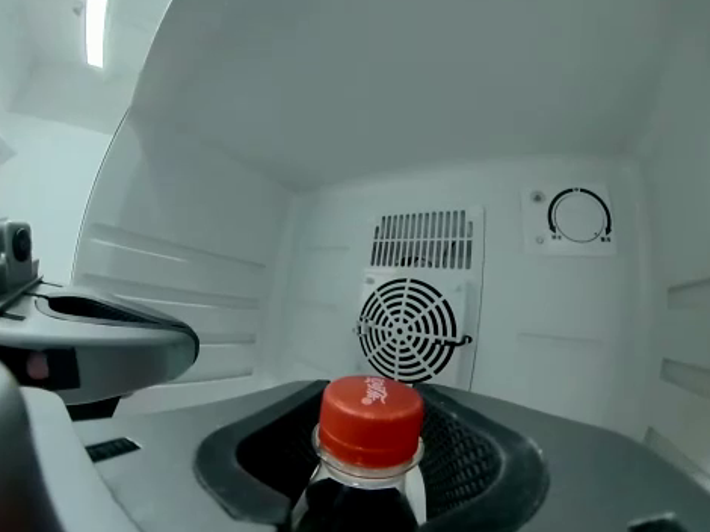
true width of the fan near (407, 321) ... 9 centimeters.
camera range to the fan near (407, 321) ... 19 centimeters.
